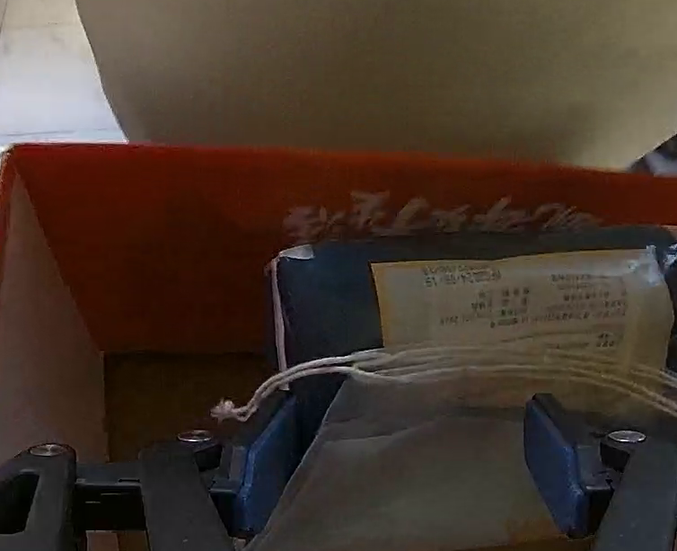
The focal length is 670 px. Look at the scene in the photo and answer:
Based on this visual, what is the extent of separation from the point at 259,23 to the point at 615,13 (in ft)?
0.519

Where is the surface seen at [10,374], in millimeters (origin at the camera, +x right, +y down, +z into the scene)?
(-83, 25, 154)

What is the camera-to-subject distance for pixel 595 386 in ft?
0.545

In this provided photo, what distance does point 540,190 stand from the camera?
24.0 cm

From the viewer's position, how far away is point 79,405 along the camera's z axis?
0.724 ft

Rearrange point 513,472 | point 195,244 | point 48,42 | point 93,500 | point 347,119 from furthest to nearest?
point 48,42, point 347,119, point 195,244, point 513,472, point 93,500

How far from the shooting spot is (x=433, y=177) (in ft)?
0.738

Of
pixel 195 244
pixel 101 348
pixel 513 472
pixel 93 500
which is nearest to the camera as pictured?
pixel 93 500

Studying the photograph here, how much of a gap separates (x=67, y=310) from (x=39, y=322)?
39 millimetres

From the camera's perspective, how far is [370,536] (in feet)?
0.505

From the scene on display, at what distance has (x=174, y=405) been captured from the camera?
0.873 ft

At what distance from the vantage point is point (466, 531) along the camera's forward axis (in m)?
0.160

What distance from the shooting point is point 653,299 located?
0.553 feet

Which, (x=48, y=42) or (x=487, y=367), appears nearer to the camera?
(x=487, y=367)

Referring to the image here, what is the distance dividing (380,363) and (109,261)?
0.118 meters

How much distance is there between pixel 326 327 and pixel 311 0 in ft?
0.548

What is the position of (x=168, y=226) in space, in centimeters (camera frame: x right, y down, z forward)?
(-5.6, -1.6, 21.7)

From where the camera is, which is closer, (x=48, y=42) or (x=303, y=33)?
(x=303, y=33)

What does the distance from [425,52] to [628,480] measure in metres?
0.244

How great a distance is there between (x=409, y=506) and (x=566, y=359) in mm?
54

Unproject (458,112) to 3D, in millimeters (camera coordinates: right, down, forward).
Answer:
(61, -84, 337)

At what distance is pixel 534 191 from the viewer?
241 millimetres
